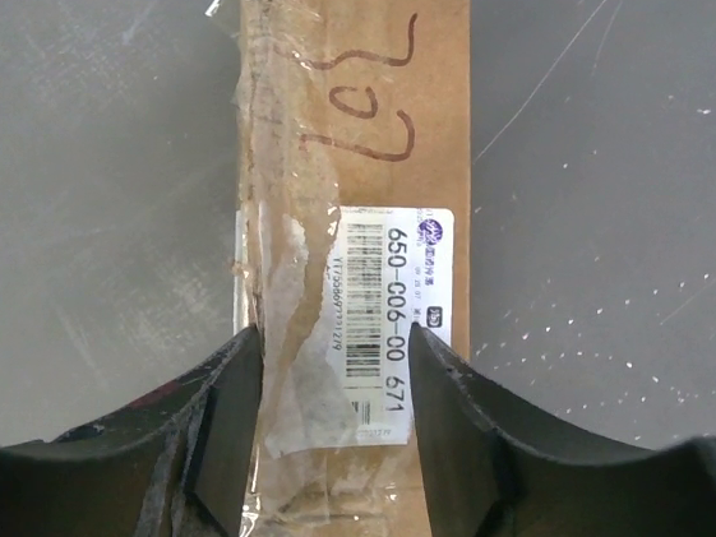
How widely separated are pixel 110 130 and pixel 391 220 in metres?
0.138

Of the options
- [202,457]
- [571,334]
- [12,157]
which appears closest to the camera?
[202,457]

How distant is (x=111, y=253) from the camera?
0.214 m

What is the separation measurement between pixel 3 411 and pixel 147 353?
6.5 centimetres

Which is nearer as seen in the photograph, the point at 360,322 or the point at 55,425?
the point at 360,322

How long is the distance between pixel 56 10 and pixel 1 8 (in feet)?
0.071

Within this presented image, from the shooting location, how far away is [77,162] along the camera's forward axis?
21.1cm

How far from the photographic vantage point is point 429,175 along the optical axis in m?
0.157

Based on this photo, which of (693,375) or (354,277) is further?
(693,375)

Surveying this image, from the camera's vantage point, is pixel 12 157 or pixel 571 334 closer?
pixel 12 157

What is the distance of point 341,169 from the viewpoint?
0.502ft

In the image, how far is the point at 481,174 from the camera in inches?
9.21

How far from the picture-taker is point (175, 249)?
21.7cm

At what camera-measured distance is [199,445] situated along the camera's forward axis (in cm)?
7.8

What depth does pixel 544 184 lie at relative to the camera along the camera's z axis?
23.8 centimetres

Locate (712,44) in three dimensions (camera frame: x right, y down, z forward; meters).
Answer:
(0.175, -0.111, 0.247)

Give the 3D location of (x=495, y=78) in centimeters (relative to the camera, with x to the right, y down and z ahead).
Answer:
(6.4, -8.9, 23.4)

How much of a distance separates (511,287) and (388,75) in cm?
12.4

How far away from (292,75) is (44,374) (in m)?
0.167

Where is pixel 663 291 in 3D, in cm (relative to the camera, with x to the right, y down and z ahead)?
(15.1, 1.1, 24.7)

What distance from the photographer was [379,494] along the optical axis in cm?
15.8

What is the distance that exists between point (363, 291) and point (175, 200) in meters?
0.109

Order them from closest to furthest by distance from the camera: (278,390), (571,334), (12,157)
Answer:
(278,390)
(12,157)
(571,334)
